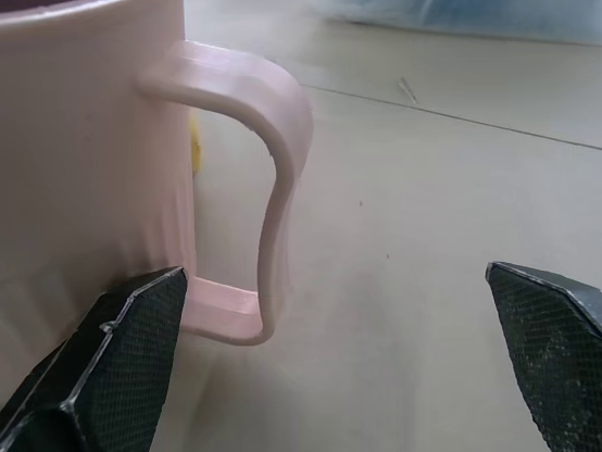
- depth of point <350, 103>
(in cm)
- 22.7 cm
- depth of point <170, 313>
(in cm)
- 8.8 cm
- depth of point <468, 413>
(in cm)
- 11.2 cm
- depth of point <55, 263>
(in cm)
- 7.9 cm
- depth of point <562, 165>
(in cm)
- 20.0 cm
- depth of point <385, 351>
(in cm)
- 12.5 cm
